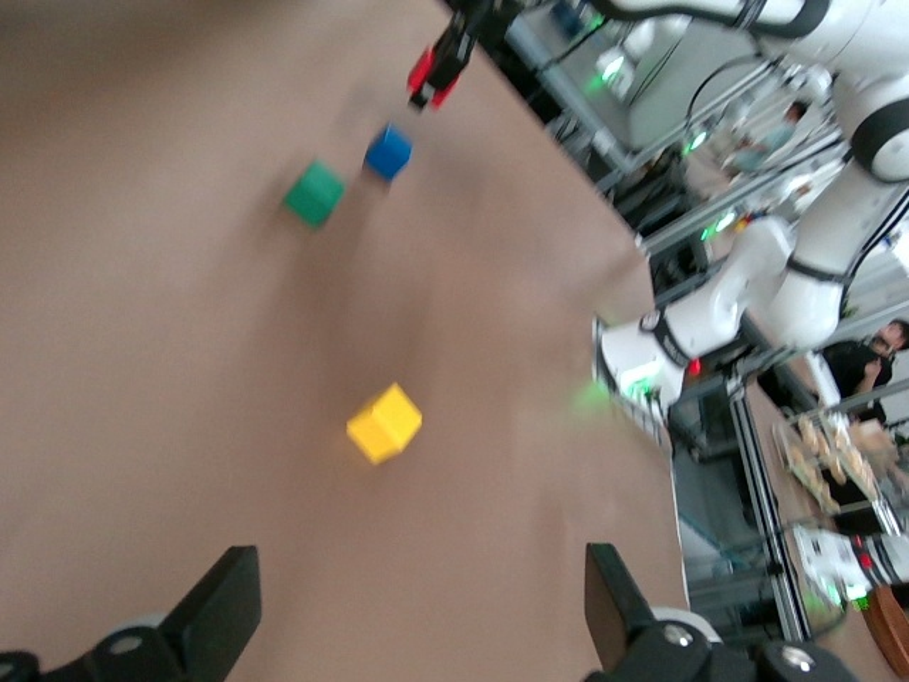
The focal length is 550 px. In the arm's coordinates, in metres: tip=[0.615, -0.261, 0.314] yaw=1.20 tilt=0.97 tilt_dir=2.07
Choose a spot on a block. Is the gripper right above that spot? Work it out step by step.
Block: at (384, 426)
Where the gripper would land: (107, 647)
Gap right in the picture ~ 0.186 m
Gap up in the picture ~ 0.209 m
Picture right, in the arm's axes = (cos(yaw), sin(yaw)) = (cos(1.20), sin(1.20)) = (0.362, 0.932)
Picture up, in the arm's axes = (-sin(yaw), cos(yaw)) = (-0.932, 0.362)
Move = gap right * picture right + gap up * picture up = 0.186 * (0.362, 0.932) + 0.209 * (-0.932, 0.362) = (-0.127, 0.249) m
Goal = tip + move = (0.615, -0.261) + (-0.127, 0.249) = (0.488, -0.012) m
Length of the move = sqrt((-0.127)**2 + 0.249**2) = 0.280 m
Lined up (within 0.02 m)? 0.280 >= 0.02, so no
